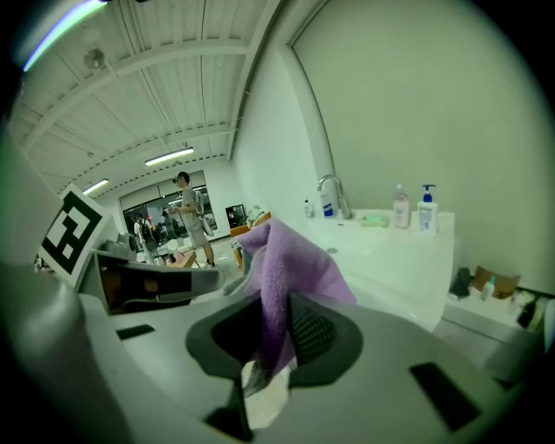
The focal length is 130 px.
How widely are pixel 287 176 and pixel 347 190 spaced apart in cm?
60.9

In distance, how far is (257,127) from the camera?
62.28 inches

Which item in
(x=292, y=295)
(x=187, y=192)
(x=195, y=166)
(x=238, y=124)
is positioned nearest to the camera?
(x=292, y=295)

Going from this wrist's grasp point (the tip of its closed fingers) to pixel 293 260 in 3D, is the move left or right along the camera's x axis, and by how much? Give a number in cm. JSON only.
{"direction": "right", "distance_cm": 1.9}

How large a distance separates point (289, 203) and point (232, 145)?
3.049 metres

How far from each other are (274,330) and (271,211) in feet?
6.100

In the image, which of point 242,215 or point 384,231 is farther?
point 242,215

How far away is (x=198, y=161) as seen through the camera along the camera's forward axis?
373.5cm

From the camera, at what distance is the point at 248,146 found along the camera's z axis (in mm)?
2128

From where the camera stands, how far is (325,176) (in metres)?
0.649

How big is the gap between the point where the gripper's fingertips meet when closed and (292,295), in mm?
24

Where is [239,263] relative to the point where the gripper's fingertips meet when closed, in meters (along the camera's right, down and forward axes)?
(-0.412, 0.375, 1.227)

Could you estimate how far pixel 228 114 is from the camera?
2113 millimetres

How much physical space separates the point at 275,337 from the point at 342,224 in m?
0.676

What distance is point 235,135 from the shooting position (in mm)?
2786

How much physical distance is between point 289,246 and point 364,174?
0.889 metres

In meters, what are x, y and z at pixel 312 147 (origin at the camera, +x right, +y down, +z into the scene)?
(0.247, -0.556, 0.876)

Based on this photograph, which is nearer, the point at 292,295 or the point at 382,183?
the point at 292,295

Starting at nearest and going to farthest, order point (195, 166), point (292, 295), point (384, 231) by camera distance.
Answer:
point (292, 295)
point (384, 231)
point (195, 166)

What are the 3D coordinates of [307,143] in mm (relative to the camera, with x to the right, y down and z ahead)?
(212, -596, 885)

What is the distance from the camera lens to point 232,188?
13.546ft

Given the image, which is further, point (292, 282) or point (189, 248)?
point (189, 248)

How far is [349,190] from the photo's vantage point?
0.875m

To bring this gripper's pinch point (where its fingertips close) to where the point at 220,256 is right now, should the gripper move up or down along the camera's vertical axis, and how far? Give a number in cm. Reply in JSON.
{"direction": "down", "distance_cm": 70.2}

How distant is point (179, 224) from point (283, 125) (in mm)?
4340

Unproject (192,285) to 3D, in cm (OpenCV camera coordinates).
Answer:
(-8.2, 6.0, 10.5)

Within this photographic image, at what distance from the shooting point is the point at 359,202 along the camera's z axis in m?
0.829
